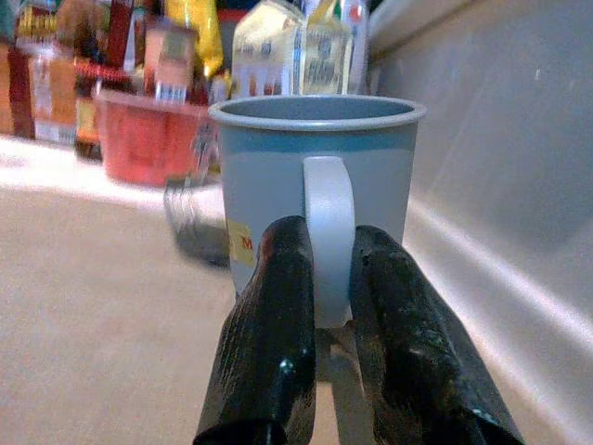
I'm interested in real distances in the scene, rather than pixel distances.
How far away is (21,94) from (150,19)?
0.23 meters

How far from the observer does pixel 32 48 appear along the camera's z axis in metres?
0.46

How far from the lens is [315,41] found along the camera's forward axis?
0.37 metres

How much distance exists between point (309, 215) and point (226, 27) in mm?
494

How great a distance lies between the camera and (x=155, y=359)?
136 mm

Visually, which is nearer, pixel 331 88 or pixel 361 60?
pixel 331 88

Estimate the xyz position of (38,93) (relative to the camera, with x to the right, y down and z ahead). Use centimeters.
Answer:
(-32.6, -16.3, 47.2)

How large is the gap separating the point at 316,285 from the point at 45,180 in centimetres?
33.3

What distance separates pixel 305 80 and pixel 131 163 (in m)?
0.19

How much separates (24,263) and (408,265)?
0.19 metres

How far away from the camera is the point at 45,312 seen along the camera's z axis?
0.496ft

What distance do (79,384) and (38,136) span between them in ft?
1.60

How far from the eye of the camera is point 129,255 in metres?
0.21

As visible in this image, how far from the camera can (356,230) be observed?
96 millimetres

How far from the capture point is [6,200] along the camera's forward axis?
26.9 centimetres

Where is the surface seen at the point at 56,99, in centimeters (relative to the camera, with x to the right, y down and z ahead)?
(-30.4, -15.5, 47.2)

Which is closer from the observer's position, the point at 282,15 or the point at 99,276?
the point at 99,276

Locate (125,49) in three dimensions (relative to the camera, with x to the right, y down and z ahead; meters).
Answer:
(-0.212, -0.214, 0.463)

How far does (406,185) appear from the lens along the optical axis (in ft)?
0.48

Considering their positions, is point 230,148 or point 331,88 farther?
point 331,88

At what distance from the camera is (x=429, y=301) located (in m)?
0.07

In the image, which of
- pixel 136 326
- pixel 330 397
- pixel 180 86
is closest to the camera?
pixel 330 397

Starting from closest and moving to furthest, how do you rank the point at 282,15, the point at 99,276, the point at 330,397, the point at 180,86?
the point at 330,397, the point at 99,276, the point at 180,86, the point at 282,15
